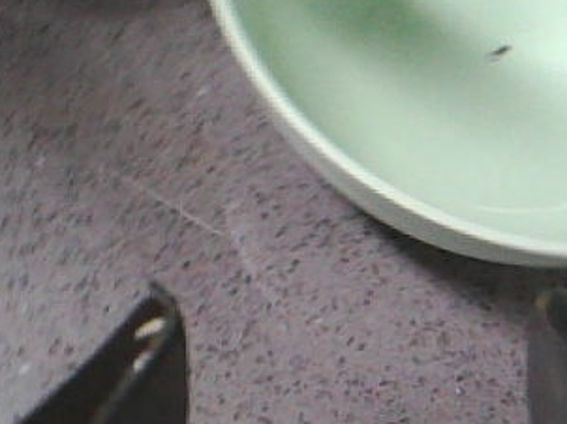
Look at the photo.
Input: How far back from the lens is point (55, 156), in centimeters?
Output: 32.8 cm
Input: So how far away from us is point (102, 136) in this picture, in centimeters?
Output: 33.2 cm
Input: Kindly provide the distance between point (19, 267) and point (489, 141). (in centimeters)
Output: 16.5 cm
